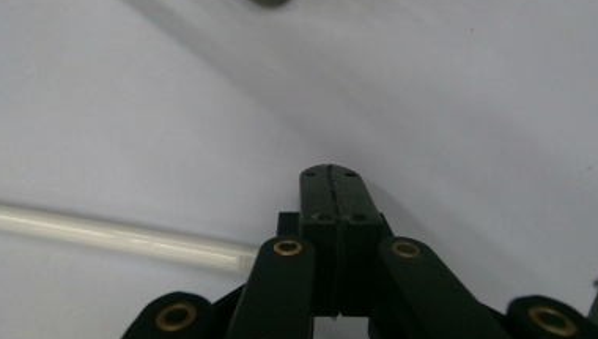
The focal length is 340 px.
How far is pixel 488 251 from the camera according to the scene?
0.392ft

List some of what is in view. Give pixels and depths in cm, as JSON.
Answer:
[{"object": "chopstick", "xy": [101, 232], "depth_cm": 10.1}]

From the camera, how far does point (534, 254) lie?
12.1 centimetres

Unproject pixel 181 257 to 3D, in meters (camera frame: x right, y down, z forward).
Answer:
(-0.035, 0.026, 0.102)

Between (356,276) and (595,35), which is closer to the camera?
(356,276)

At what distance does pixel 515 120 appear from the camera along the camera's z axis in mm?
133

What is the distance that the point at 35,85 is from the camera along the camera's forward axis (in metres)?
0.111

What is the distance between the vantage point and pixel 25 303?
0.312ft

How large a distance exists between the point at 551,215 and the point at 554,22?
0.084m

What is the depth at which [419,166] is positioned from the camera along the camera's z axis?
12.4 centimetres

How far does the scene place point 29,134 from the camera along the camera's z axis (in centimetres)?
10.7

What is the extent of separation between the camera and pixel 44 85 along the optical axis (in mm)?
111

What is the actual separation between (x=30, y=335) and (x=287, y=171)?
0.284 ft

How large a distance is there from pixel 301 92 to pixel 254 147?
0.092 feet

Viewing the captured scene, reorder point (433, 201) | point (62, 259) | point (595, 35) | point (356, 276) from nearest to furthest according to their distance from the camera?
point (356, 276)
point (62, 259)
point (433, 201)
point (595, 35)

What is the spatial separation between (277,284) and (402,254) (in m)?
0.026

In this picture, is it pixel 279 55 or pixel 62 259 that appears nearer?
pixel 62 259

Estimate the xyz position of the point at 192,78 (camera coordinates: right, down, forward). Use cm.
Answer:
(-3.7, -3.1, 11.7)
